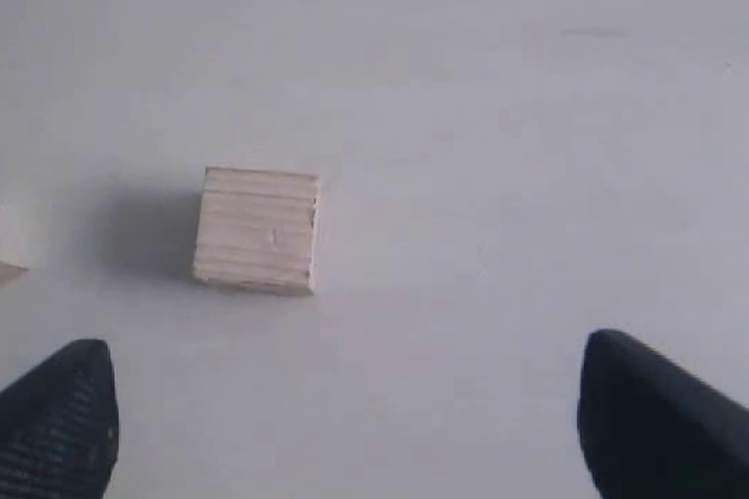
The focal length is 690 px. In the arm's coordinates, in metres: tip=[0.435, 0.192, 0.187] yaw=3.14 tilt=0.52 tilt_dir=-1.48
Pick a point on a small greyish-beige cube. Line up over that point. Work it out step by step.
Small greyish-beige cube: pixel (256, 213)
Going straight down, the gripper lands at: (356, 337)
Error right in the image ≈ -0.042 m
Error up in the image ≈ 0.052 m
Image right, in the arm's axes = (cos(yaw), sin(yaw)) = (cos(3.14), sin(3.14)) = (-1.000, 0.002)
Image up, in the arm's axes = (-sin(yaw), cos(yaw)) = (-0.002, -1.000)
Move = error right · image right + error up · image up = -0.042 · (-1.000, 0.002) + 0.052 · (-0.002, -1.000) = (0.042, -0.052) m
New position = tip + move = (0.435, 0.192) + (0.042, -0.052) = (0.477, 0.140) m
Distance to move = √(0.042² + (-0.052)²) = 0.067 m
Lined up to begin with (within 0.02 m)? 0.067 ≥ 0.02, so no
